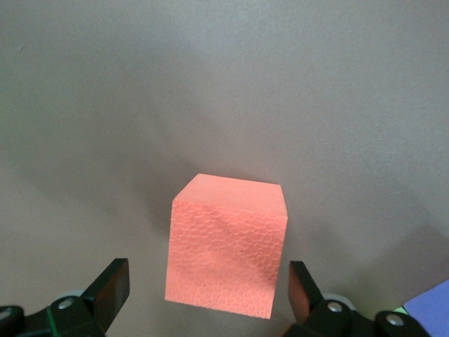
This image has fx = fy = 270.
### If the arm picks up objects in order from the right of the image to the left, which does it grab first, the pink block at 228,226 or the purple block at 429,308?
the purple block

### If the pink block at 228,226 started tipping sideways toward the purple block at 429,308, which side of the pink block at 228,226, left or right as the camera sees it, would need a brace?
right

